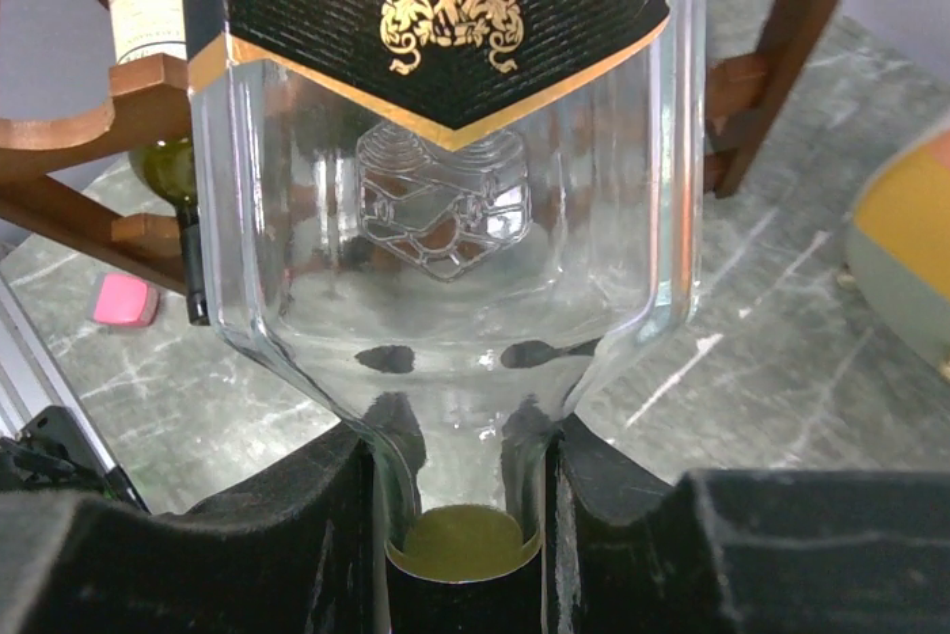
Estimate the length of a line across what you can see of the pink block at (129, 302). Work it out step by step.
True span: about 5.2 cm
Endpoints: (97, 296), (157, 308)
Span in the image = sqrt((157 - 97)^2 + (308 - 296)^2) = 61 px
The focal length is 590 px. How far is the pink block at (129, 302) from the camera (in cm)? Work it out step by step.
Distance = focal length * true span / span in the image = 590 * 5.2 / 61 = 50.3 cm
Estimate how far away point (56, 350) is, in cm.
52.5
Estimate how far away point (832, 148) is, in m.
0.462
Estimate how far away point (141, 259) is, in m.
0.384
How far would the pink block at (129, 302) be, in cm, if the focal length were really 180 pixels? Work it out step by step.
Distance = focal length * true span / span in the image = 180 * 5.2 / 61 = 15.3 cm
